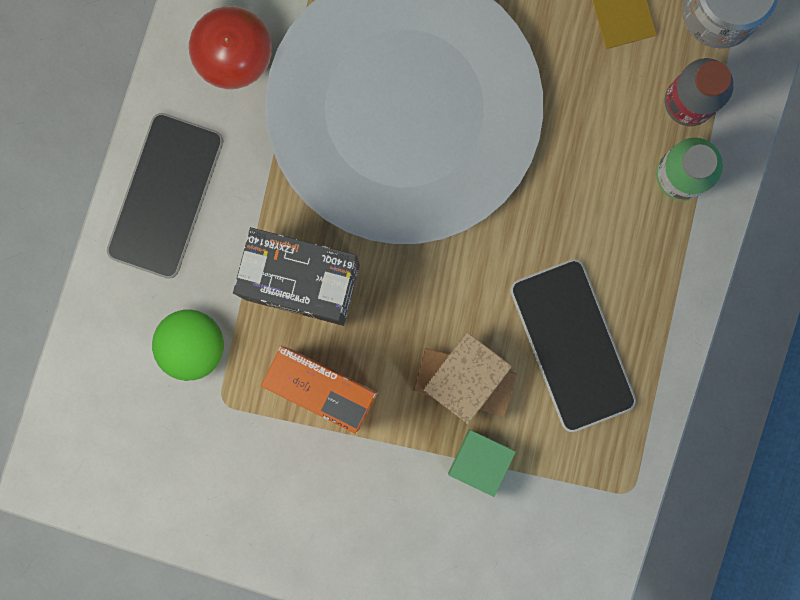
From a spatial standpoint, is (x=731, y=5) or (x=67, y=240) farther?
(x=67, y=240)

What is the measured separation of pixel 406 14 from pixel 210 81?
19.9 centimetres

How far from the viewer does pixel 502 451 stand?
1872 mm

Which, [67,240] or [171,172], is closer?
[171,172]

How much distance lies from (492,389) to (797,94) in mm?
987

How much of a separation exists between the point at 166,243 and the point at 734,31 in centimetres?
56.3

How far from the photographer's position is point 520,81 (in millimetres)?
1915

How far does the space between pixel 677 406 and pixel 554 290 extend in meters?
0.16

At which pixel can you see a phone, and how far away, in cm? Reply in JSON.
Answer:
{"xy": [573, 345], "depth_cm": 191.4}

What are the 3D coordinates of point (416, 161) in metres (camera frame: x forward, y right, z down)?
(1.925, 0.016, -0.131)

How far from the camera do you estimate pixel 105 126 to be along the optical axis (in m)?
2.66

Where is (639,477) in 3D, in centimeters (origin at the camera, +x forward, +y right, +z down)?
(191.8, 22.6, 16.8)

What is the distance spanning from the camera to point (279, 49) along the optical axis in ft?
6.27

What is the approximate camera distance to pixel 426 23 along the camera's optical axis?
1.93 meters

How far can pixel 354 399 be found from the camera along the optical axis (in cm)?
174.7

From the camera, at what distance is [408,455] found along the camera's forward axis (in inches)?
75.53

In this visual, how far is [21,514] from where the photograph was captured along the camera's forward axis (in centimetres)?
191.6

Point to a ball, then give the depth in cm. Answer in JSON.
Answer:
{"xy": [187, 345], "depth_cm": 185.6}

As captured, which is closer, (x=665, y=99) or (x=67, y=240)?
(x=665, y=99)
